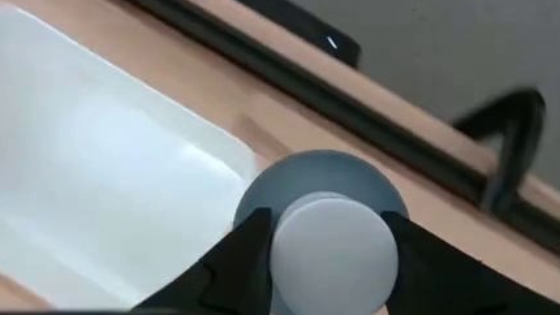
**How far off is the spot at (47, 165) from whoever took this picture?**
Around 32.0 cm.

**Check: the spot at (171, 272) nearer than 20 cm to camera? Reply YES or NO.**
NO.

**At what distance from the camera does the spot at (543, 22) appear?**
Around 123.9 cm.

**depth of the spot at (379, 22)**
Around 123.8 cm.

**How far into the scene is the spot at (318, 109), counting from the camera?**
Around 32.8 cm.

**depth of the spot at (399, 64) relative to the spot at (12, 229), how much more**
Around 90.9 cm.

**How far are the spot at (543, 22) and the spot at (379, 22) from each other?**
Around 49.3 cm.

